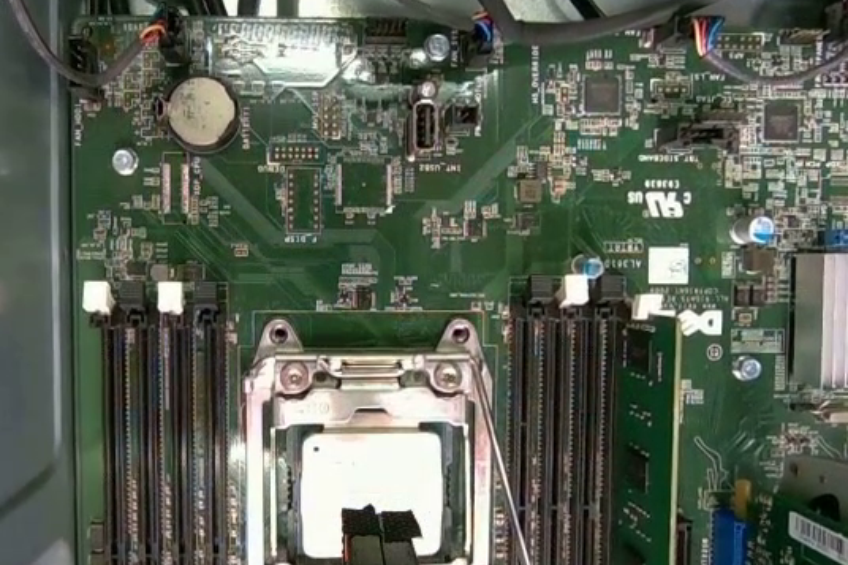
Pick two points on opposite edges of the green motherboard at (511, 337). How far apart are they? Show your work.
Real span ≈ 22.7 cm
Endpoints: (75, 327), (806, 345)
Span in the image = sqrt((806 - 75)^2 + (345 - 327)^2) = 731 px
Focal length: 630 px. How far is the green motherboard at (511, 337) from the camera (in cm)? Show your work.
Depth = focal length * real span / span in the image = 630 * 22.7 / 731 = 19.6 cm
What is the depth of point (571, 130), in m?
0.194
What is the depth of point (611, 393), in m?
0.192
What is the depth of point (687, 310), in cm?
19.7
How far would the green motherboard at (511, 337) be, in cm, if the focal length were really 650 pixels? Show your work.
Depth = focal length * real span / span in the image = 650 * 22.7 / 731 = 20.2 cm
